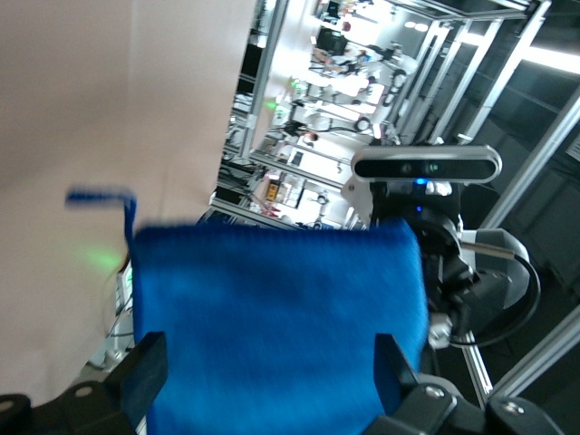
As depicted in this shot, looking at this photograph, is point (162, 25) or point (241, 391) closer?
point (241, 391)

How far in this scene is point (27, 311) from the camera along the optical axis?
0.551 metres

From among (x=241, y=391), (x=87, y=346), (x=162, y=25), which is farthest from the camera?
(x=87, y=346)

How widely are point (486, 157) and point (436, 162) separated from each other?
1.25 inches

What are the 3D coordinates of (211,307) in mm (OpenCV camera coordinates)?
(-45, 47, 193)

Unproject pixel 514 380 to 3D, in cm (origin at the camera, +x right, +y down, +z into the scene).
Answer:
(67.7, 48.6, 106.5)

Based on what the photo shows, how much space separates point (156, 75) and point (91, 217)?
308 millimetres

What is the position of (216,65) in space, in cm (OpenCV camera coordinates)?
(-22.5, -45.7, 102.6)

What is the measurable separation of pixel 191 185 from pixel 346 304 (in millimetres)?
1070

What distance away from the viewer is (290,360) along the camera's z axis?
0.637ft

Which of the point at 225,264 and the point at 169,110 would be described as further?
the point at 169,110

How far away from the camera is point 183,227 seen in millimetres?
194

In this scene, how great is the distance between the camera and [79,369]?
804mm

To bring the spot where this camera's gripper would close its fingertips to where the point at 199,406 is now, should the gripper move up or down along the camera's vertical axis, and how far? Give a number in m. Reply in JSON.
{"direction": "down", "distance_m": 0.038}

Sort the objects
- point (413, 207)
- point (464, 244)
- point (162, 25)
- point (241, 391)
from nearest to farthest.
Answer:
point (241, 391), point (413, 207), point (464, 244), point (162, 25)

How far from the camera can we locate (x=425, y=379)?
123 millimetres

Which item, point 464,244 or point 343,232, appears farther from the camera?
point 464,244

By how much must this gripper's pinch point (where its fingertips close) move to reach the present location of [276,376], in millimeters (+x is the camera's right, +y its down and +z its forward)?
(2, 23, 28)

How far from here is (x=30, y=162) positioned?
1.494 ft

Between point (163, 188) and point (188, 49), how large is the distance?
35.7 centimetres

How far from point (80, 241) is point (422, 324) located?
632 millimetres

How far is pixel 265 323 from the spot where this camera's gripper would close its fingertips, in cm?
3.1

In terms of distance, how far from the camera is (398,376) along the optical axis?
115 mm

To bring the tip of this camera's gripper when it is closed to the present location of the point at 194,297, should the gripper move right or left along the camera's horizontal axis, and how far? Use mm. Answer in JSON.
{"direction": "left", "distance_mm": 44}

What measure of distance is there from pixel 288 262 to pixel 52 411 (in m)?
0.122

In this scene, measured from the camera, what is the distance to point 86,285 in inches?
27.84

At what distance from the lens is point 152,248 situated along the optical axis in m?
0.191
